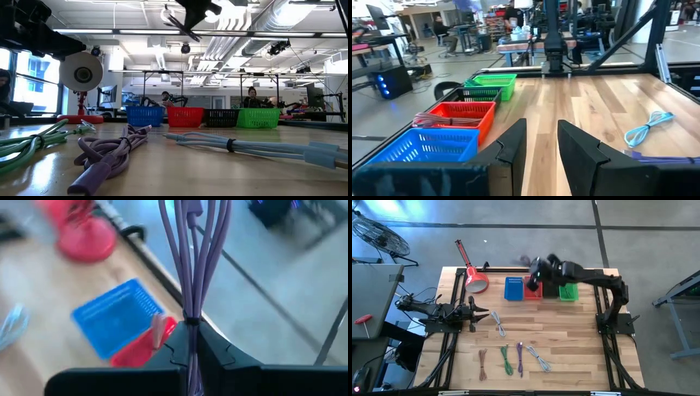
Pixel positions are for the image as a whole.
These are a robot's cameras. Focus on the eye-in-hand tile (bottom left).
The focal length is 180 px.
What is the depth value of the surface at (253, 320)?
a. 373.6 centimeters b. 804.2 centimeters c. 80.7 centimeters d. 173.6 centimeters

d. 173.6 centimeters

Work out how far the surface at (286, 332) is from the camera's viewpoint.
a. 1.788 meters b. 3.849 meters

a. 1.788 meters

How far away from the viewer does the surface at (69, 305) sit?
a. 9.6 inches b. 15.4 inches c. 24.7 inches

b. 15.4 inches

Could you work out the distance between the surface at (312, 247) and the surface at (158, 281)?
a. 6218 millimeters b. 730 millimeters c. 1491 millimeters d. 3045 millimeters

d. 3045 millimeters

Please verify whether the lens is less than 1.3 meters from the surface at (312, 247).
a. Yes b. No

b. No

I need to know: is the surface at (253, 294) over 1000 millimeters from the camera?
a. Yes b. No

a. Yes

